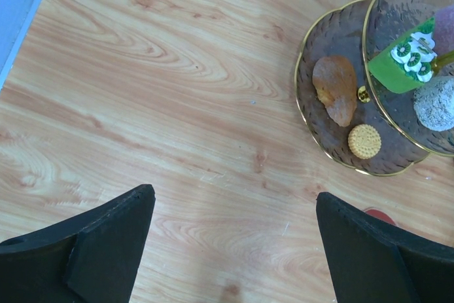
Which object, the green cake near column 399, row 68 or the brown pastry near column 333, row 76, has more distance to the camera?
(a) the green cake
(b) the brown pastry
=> b
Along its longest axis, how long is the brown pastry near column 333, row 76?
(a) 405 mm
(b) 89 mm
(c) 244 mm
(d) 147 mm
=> b
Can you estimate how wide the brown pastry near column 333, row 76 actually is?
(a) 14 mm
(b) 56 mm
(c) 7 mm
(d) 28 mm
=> b
